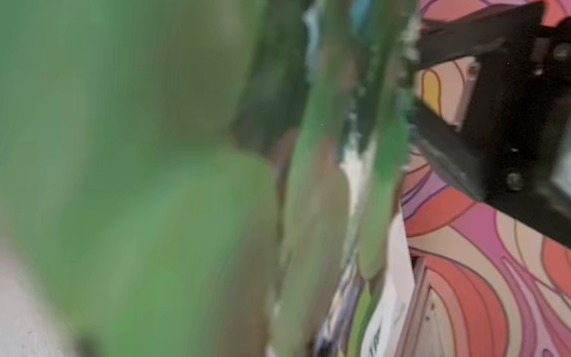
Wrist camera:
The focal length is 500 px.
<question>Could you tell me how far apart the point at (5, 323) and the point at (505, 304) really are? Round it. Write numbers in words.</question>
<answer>Sixty-nine centimetres</answer>
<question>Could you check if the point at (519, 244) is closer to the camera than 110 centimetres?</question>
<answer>Yep</answer>
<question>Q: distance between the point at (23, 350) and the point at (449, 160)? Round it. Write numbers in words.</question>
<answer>Sixteen centimetres</answer>
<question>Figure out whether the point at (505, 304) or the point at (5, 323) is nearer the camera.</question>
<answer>The point at (5, 323)</answer>
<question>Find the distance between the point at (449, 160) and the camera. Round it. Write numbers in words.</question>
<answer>Seventeen centimetres</answer>
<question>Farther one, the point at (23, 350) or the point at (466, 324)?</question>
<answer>The point at (466, 324)</answer>
